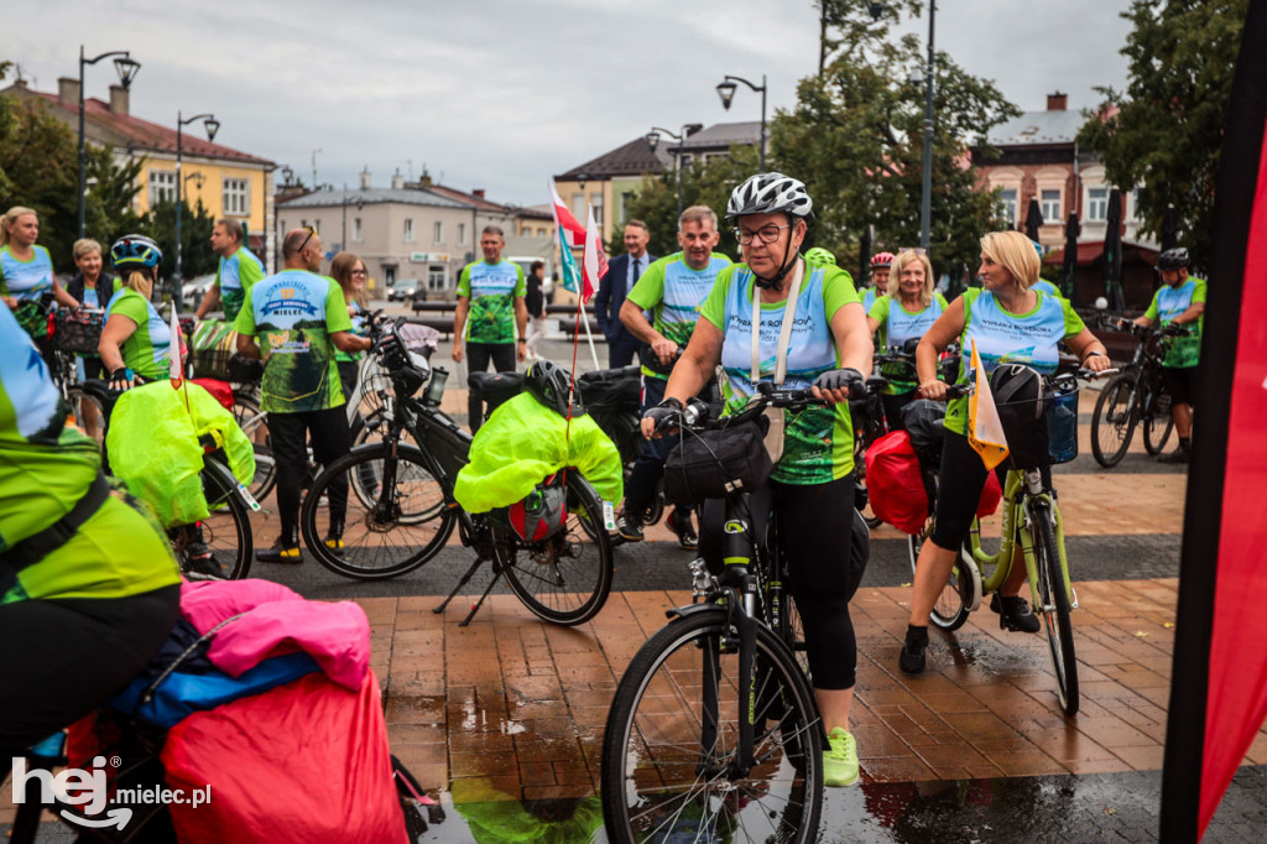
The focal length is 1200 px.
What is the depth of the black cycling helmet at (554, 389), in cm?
557.0
